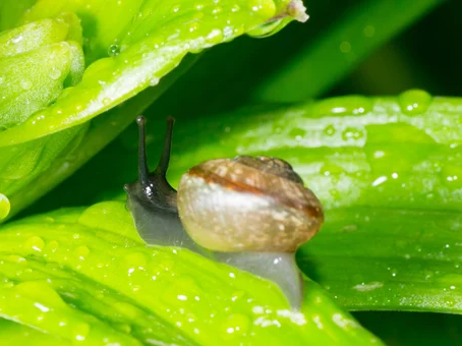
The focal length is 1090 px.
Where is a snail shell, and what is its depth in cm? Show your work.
Position in the image: (247, 206)
Endpoints: (177, 196), (323, 215)
Apparent span = √((323 - 177)² + (215 - 196)²) = 147 px
True span ≈ 1.5 cm
Depth = focal length × true span / apparent span = 1090 × 1.5 / 147 = 11.1 cm
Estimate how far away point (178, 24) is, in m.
0.099
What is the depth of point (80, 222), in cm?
10.9
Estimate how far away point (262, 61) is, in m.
0.156
